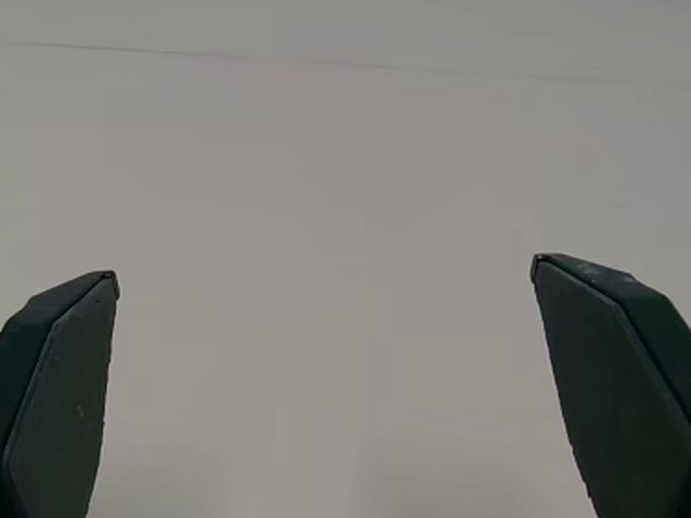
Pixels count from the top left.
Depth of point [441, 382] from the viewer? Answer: 218 mm from the camera.
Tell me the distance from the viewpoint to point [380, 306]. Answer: It's roughly 243 mm from the lens.
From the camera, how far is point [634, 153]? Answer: Approximately 365 mm.
